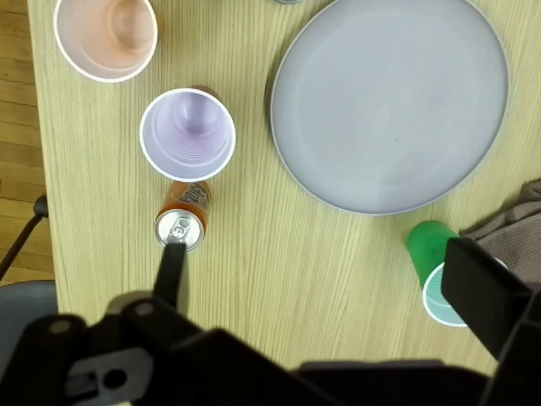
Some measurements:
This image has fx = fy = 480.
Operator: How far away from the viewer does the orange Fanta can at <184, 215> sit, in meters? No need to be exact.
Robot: ~0.51 meters.
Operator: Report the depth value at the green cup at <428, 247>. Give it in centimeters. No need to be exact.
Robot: ~58 centimeters.
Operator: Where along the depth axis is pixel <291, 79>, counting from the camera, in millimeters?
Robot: ~549 millimeters.
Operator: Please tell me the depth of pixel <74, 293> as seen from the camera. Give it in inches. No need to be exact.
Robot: ~26 inches.
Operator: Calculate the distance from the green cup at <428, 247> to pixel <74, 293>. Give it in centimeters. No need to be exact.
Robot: ~47 centimeters.
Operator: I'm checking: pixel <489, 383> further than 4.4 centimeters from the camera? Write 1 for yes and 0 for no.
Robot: 1
